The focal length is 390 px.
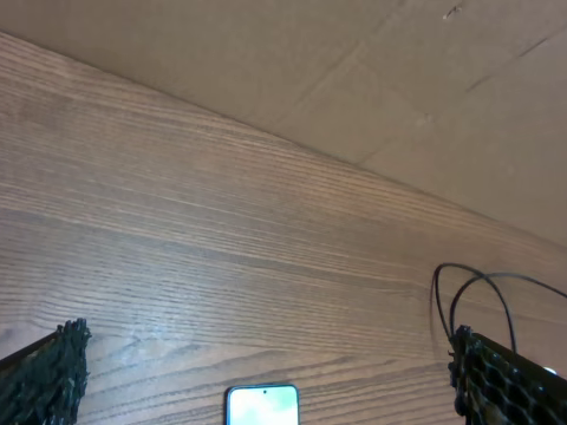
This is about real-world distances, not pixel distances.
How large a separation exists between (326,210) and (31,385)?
16.91 inches

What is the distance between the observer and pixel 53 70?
35.5 cm

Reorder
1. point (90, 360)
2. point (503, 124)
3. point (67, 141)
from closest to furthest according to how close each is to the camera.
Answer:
point (90, 360) → point (67, 141) → point (503, 124)

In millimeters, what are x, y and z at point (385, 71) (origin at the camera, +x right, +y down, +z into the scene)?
(103, -143, 390)

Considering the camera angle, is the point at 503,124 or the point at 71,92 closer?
the point at 71,92

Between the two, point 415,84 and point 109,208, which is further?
point 415,84

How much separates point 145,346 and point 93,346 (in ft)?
0.134

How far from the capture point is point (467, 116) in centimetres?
45.3

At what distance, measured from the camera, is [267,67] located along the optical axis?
15.19 inches

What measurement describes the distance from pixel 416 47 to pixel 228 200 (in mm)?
239

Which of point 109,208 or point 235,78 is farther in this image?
point 235,78

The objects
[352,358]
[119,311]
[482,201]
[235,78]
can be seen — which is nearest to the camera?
[119,311]

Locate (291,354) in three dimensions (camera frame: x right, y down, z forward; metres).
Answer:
(0.008, 0.146, 0.394)

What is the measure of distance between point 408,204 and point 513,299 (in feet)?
0.883

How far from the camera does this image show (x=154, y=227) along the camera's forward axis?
359mm

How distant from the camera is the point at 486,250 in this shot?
66.0 centimetres

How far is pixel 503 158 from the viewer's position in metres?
0.531

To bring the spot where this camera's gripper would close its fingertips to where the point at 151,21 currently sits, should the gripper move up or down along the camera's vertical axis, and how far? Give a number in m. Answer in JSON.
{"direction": "up", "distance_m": 0.204}

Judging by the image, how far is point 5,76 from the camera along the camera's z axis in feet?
1.083

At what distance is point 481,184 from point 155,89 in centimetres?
48.8

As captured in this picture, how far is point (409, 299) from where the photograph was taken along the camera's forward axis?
51.7 centimetres

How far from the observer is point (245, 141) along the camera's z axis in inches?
17.83

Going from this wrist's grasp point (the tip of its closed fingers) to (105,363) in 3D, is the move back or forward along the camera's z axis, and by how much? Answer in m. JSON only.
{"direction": "forward", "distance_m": 0.206}

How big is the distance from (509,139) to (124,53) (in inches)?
18.27

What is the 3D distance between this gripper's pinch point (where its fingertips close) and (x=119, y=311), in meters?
0.266

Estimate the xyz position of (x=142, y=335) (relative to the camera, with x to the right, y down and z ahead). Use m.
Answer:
(-0.120, 0.105, 0.323)

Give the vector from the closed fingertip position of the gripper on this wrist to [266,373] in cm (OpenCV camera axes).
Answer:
(-1.4, 12.3, 27.7)
